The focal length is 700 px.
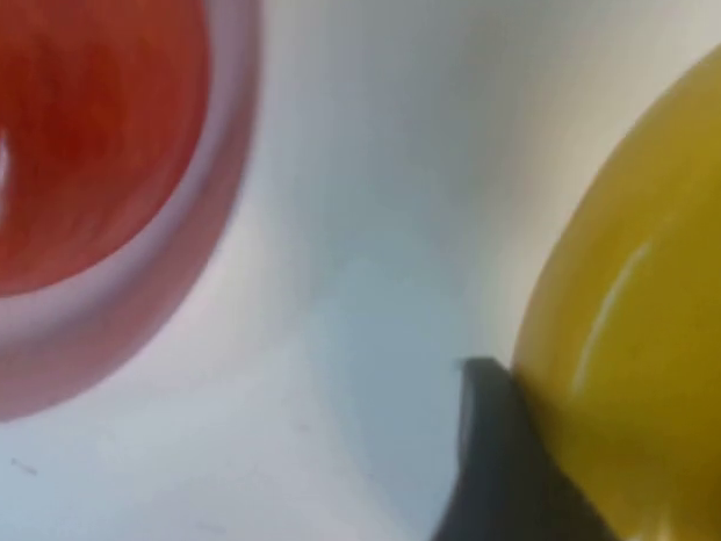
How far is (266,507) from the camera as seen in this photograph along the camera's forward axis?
207mm

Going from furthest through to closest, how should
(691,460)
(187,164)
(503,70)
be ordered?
(187,164), (503,70), (691,460)

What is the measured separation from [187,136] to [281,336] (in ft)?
0.19

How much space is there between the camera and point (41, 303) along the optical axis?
199mm

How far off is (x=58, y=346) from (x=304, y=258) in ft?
0.25

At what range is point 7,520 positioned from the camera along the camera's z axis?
224 mm

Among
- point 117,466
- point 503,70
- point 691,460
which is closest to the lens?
point 691,460

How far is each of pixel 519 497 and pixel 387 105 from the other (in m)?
0.11

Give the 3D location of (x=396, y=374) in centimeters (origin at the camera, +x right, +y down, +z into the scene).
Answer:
(1.0, 2.8, 18.8)

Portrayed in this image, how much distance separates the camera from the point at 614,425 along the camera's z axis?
10.5cm

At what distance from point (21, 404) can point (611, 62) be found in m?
0.19

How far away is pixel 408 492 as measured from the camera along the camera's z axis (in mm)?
198

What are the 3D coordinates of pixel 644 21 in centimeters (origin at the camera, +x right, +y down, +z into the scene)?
(6.2, -5.4, 15.5)

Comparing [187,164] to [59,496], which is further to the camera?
[59,496]

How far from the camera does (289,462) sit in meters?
0.20

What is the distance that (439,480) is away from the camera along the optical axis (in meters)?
0.20

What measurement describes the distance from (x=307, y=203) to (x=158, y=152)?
39 mm

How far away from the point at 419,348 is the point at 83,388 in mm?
99

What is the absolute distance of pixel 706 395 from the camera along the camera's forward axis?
0.10 meters

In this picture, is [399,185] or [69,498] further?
[69,498]

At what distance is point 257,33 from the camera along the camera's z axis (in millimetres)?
167

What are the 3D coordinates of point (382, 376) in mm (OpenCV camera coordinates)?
(6, 29, 189)

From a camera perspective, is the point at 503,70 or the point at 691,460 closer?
the point at 691,460
